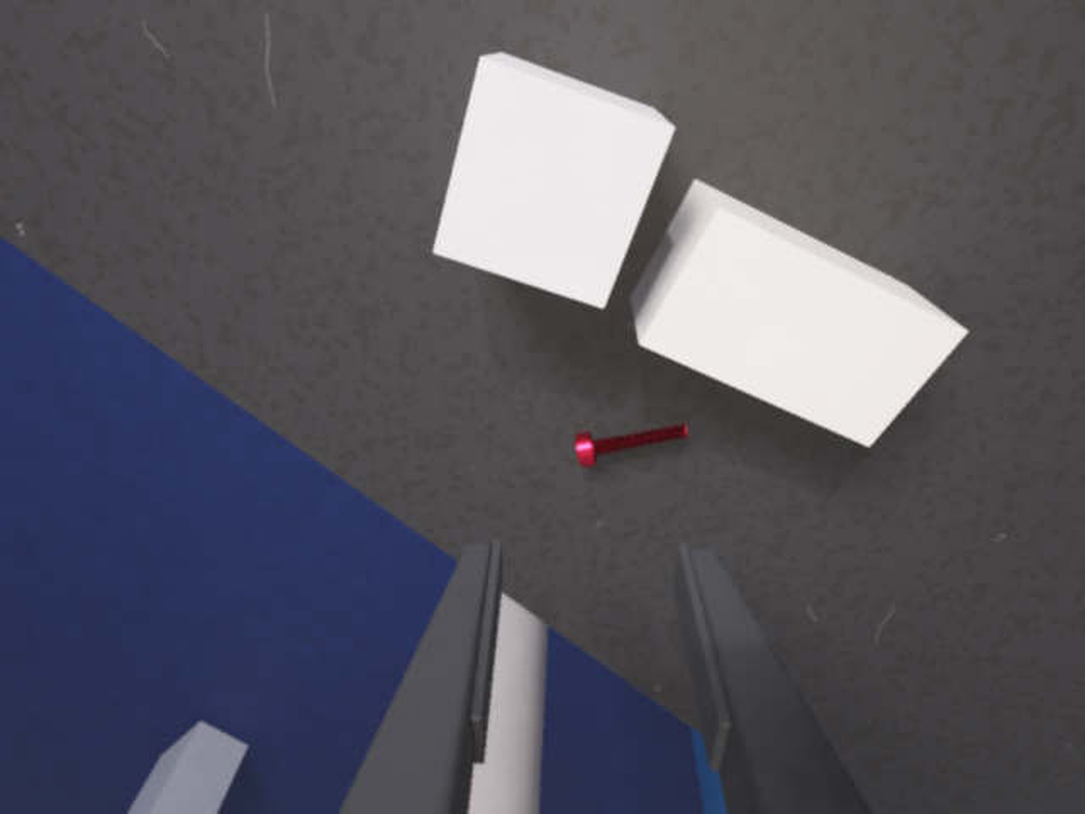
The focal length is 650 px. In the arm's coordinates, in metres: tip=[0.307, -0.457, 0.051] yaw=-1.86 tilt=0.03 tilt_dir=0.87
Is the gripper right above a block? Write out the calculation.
Block: pixel (787, 317)
Where the gripper would land: (586, 464)
Offset right in the image ≈ 0.038 m
Offset up in the image ≈ 0.050 m
Image right, in the arm's axes = (cos(yaw), sin(yaw)) = (cos(-1.86), sin(-1.86)) = (-0.285, -0.958)
Image up, in the arm's axes = (-sin(yaw), cos(yaw)) = (0.958, -0.285)
Move = offset right × image right + offset up × image up = 0.038 × (-0.285, -0.958) + 0.050 × (0.958, -0.285) = (0.037, -0.051) m
Target = tip + move = (0.307, -0.457) + (0.037, -0.051) = (0.344, -0.508) m
Length of the move = √(0.037² + (-0.051)²) = 0.063 m
Lined up (within 0.02 m)? 0.063 ≥ 0.02, so no
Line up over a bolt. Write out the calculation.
Bolt: pixel (621, 443)
Where the gripper would land: (586, 464)
Offset right in the image ≈ 0.009 m
Offset up in the image ≈ 0.005 m
Image right, in the arm's axes = (cos(yaw), sin(yaw)) = (cos(-1.86), sin(-1.86)) = (-0.285, -0.958)
Image up, in the arm's axes = (-sin(yaw), cos(yaw)) = (0.958, -0.285)
Move = offset right × image right + offset up × image up = 0.009 × (-0.285, -0.958) + 0.005 × (0.958, -0.285) = (0.002, -0.010) m
Target = tip + move = (0.307, -0.457) + (0.002, -0.010) = (0.309, -0.467) m
Length of the move = √(0.002² + (-0.010)²) = 0.010 m
Lined up before the move (within 0.02 m)? 0.010 < 0.02, so yes
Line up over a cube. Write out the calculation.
Cube: pixel (550, 178)
Where the gripper would land: (586, 464)
Offset right in the image ≈ -0.009 m
Offset up in the image ≈ 0.078 m
Image right, in the arm's axes = (cos(yaw), sin(yaw)) = (cos(-1.86), sin(-1.86)) = (-0.285, -0.958)
Image up, in the arm's axes = (-sin(yaw), cos(yaw)) = (0.958, -0.285)
Move = offset right × image right + offset up × image up = -0.009 × (-0.285, -0.958) + 0.078 × (0.958, -0.285) = (0.077, -0.014) m
Target = tip + move = (0.307, -0.457) + (0.077, -0.014) = (0.384, -0.471) m
Length of the move = √(0.077² + (-0.014)²) = 0.078 m
Lined up before the move (within 0.02 m)? 0.078 ≥ 0.02, so no
